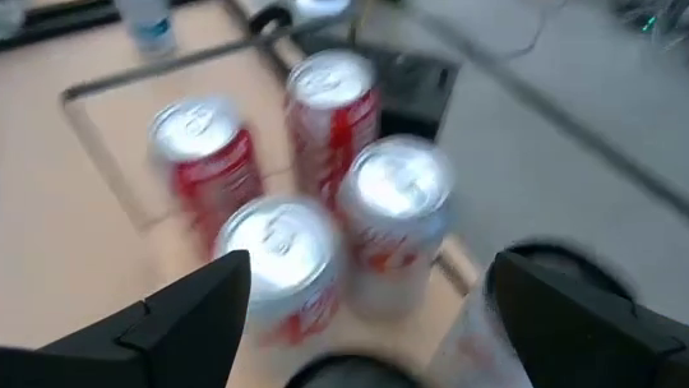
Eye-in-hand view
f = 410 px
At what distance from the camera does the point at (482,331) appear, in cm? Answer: 14.9
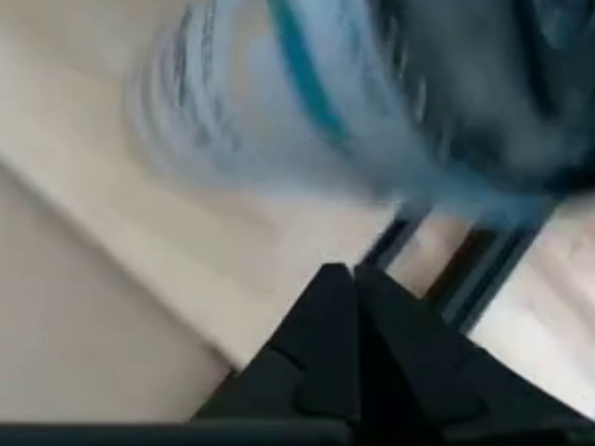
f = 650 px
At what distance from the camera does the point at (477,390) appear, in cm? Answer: 6.6
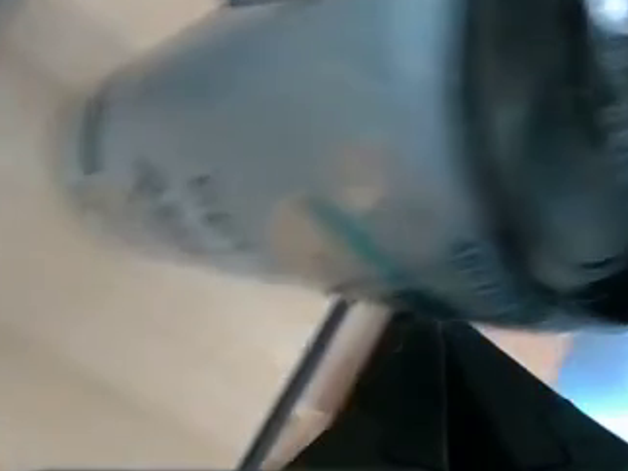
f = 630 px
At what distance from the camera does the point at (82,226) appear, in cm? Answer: 19.0
